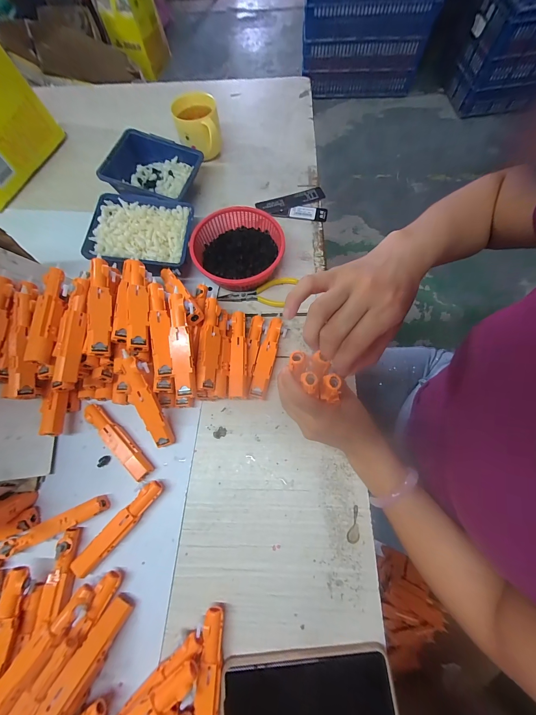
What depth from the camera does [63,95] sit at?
56.4 centimetres

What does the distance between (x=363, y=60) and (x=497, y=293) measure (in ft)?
5.012

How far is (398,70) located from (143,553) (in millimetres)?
2516

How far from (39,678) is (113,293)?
0.391 metres

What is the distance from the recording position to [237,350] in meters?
0.359

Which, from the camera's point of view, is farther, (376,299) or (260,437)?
(260,437)

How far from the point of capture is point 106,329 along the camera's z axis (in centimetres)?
31.0

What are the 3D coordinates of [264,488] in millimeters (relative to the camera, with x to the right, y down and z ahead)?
(-5, 162, 333)

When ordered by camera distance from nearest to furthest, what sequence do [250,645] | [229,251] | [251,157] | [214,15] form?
[250,645]
[229,251]
[251,157]
[214,15]

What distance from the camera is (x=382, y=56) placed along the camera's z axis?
4.978 ft

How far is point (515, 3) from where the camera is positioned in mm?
1319

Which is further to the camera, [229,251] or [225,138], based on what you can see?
[225,138]

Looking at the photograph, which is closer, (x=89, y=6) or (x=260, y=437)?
(x=260, y=437)

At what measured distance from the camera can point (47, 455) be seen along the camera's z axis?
1.143ft

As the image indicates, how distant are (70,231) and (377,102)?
2.119 metres

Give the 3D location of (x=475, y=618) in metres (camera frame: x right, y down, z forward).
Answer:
(0.189, 0.238, 0.245)

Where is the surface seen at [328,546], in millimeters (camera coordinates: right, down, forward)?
(70, 218, 309)

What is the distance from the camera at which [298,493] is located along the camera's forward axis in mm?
329

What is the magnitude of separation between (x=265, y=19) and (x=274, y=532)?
9.084 feet

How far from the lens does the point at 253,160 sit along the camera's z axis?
51.6cm

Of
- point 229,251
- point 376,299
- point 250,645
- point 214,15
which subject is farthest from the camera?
point 214,15

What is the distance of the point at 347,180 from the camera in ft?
4.803

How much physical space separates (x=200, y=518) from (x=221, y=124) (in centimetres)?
70.2
